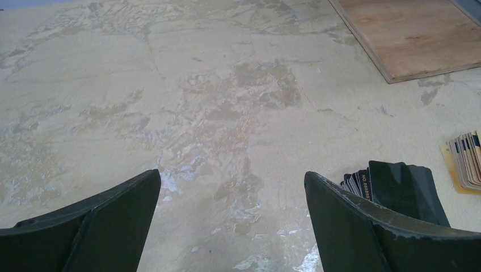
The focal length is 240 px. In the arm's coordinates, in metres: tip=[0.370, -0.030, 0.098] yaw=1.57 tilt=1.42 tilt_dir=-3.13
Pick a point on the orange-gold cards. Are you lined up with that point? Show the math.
Orange-gold cards: pixel (466, 161)
Going straight down, the gripper lands at: (236, 216)
Gap right in the image: about 0.222 m
Gap up in the image: about 0.048 m
Image right, in the arm's axes = (cos(yaw), sin(yaw)) = (cos(1.57), sin(1.57)) = (0.001, 1.000)
Image up, in the arm's axes = (-sin(yaw), cos(yaw)) = (-1.000, 0.001)
Move = gap right * image right + gap up * image up = 0.222 * (0.001, 1.000) + 0.048 * (-1.000, 0.001) = (-0.048, 0.222) m
New position = tip + move = (0.370, -0.030) + (-0.048, 0.222) = (0.322, 0.192) m
Length of the move = sqrt((-0.048)^2 + 0.222^2) = 0.227 m
Lined up (within 0.02 m)? 0.227 >= 0.02, so no
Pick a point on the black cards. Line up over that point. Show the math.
Black cards: pixel (397, 181)
Going straight down, the gripper lands at: (236, 216)
Gap right in the image: about 0.136 m
Gap up in the image: about 0.020 m
Image right, in the arm's axes = (cos(yaw), sin(yaw)) = (cos(1.57), sin(1.57)) = (0.001, 1.000)
Image up, in the arm's axes = (-sin(yaw), cos(yaw)) = (-1.000, 0.001)
Move = gap right * image right + gap up * image up = 0.136 * (0.001, 1.000) + 0.020 * (-1.000, 0.001) = (-0.020, 0.136) m
New position = tip + move = (0.370, -0.030) + (-0.020, 0.136) = (0.350, 0.106) m
Length of the move = sqrt((-0.020)^2 + 0.136^2) = 0.137 m
Lined up before the move (within 0.02 m)? 0.137 >= 0.02, so no
